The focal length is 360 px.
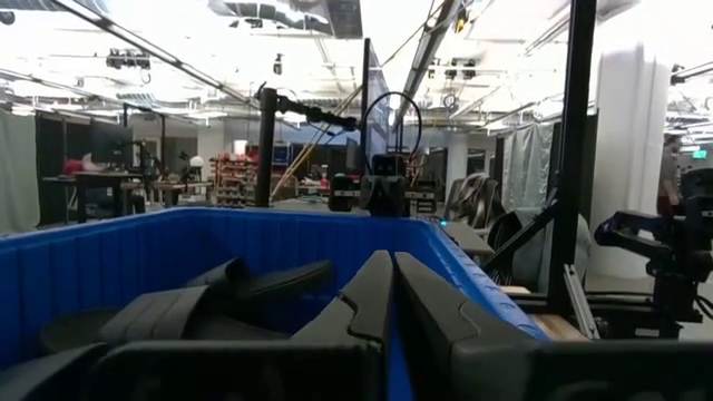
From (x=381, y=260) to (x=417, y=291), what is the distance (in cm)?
2.1

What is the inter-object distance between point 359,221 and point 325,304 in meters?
0.16

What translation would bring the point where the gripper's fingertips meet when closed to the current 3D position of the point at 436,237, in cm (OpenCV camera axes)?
(8.9, 2.5, 35.9)

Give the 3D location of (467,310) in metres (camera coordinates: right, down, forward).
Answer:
(0.021, 0.020, 0.069)

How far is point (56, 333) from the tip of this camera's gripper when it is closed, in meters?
0.41

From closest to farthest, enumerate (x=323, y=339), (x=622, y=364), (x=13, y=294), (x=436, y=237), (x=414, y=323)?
1. (x=622, y=364)
2. (x=323, y=339)
3. (x=414, y=323)
4. (x=13, y=294)
5. (x=436, y=237)

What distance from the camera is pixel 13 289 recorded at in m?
0.33

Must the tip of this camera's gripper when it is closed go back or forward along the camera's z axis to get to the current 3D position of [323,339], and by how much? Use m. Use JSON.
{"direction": "back", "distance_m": 0.052}

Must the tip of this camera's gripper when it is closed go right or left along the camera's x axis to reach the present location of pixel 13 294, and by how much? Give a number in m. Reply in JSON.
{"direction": "left", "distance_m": 0.332}

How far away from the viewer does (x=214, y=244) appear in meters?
0.68

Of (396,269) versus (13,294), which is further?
(13,294)

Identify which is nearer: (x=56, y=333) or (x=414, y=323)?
(x=414, y=323)

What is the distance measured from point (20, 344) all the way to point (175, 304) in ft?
0.44

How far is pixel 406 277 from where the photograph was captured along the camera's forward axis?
8.6cm

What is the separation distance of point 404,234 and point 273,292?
23.7cm

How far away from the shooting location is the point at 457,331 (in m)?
0.06

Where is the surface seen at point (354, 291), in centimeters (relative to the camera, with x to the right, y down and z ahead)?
(-0.1, 1.9, 7.7)

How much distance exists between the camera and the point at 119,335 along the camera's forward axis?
0.33m

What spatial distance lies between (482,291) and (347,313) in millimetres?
221

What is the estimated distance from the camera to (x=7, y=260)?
0.33 metres

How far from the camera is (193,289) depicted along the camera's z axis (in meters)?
0.42

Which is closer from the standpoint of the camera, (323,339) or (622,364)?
(622,364)

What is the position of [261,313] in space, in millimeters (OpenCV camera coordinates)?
(-161, 179, 587)

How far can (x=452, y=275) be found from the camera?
33.5cm

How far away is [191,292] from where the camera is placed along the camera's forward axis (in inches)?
16.34

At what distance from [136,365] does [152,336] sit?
35.7 cm

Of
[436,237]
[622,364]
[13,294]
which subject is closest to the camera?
[622,364]
